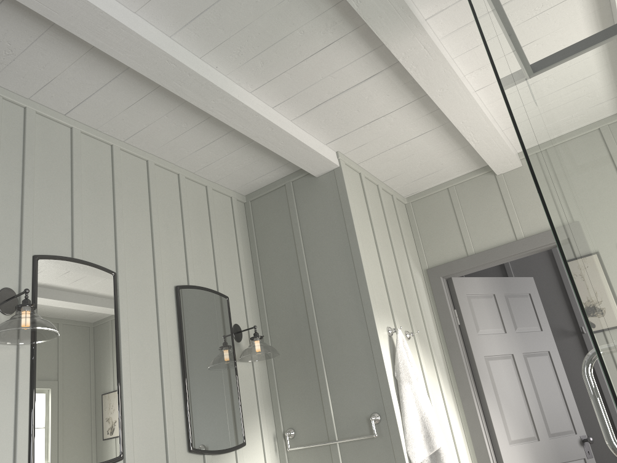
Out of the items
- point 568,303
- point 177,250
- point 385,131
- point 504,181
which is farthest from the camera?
point 568,303

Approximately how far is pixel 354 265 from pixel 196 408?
1174mm

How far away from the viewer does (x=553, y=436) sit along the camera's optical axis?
12.3 ft

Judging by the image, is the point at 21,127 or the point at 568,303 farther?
the point at 568,303

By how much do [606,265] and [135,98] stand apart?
2.27 metres

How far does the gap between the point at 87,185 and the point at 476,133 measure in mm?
2199

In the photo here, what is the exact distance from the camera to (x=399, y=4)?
7.21 ft

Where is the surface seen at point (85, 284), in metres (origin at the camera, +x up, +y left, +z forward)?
(-0.24, 0.99, 2.35)

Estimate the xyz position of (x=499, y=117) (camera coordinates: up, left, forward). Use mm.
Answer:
(678, -1141, 3352)

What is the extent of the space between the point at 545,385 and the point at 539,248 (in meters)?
1.01

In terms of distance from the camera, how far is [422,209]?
4.12m

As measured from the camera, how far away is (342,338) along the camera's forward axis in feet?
10.1

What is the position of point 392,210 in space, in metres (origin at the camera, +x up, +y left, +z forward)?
(0.14, -0.59, 3.89)

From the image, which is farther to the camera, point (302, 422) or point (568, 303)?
point (568, 303)

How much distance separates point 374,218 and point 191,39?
1.69 m

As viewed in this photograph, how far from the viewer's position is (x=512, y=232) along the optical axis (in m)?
3.74

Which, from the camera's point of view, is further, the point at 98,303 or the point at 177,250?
the point at 177,250

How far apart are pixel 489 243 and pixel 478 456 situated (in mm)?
1381

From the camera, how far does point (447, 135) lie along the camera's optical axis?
344 cm

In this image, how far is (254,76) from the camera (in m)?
2.58

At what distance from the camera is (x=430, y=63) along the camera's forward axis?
2.58 meters

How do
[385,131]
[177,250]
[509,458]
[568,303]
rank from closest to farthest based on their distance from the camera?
1. [177,250]
2. [385,131]
3. [509,458]
4. [568,303]

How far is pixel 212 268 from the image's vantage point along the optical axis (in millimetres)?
3170
